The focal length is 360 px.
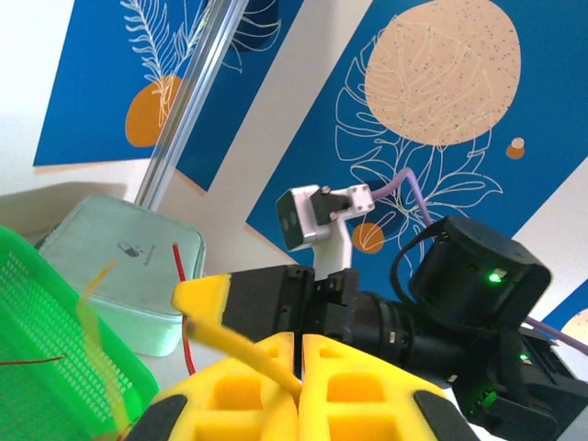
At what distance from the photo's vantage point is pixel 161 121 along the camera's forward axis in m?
0.74

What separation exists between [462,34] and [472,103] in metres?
0.11

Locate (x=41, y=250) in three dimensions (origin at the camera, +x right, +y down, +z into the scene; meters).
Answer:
(-0.345, 0.042, 0.489)

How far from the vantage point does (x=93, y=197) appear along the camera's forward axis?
0.63 m

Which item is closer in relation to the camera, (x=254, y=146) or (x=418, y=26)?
(x=418, y=26)

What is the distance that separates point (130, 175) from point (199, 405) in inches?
31.32

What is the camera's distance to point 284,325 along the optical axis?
0.22 meters

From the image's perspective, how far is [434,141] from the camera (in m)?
0.61

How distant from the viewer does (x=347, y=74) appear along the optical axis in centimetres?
64.1

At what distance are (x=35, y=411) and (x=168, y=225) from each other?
13.71 inches

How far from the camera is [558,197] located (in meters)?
0.56

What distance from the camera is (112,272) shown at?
1.729ft

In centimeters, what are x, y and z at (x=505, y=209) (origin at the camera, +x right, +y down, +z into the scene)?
(34.8, -1.8, 59.1)

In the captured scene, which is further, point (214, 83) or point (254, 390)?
point (214, 83)

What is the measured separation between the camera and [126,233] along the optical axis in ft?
2.00

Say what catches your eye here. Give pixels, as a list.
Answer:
- yellow cable (234,341)

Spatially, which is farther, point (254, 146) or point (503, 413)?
point (254, 146)

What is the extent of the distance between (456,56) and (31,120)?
652 millimetres
